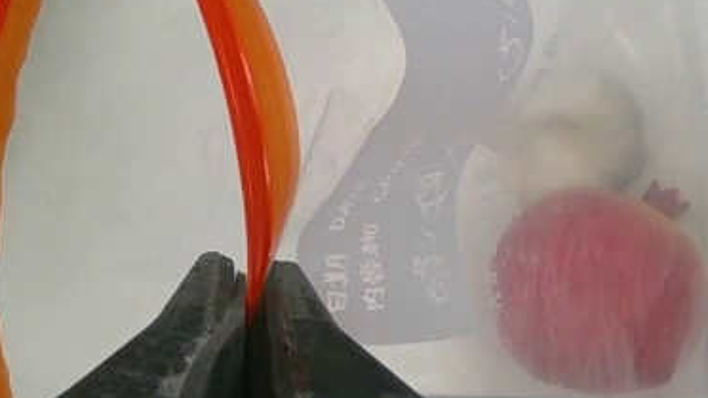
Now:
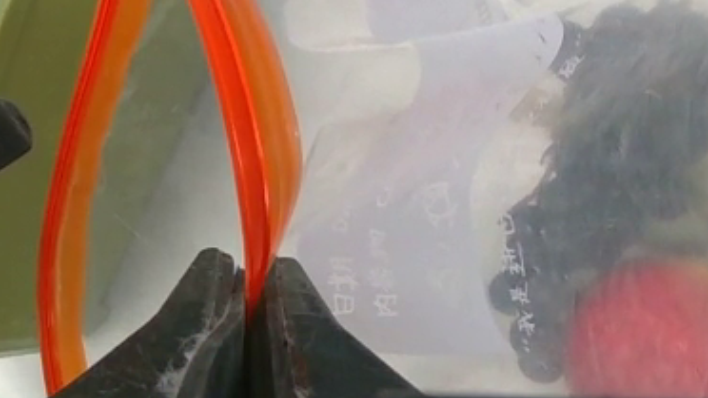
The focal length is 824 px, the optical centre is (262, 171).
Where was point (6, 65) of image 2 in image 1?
out of view
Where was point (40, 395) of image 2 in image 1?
out of view
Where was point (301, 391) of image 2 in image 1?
on the gripper
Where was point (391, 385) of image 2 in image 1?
on the gripper
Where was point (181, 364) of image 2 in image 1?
on the gripper
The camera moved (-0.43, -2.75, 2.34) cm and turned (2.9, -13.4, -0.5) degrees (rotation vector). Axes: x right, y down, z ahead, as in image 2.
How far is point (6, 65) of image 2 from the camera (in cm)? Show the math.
Same point in image 1: out of view, so can't triangulate
Depth by eye ~ 37.4 cm
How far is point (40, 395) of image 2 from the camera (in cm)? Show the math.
Same point in image 1: out of view, so can't triangulate
Depth by eye ~ 58.3 cm
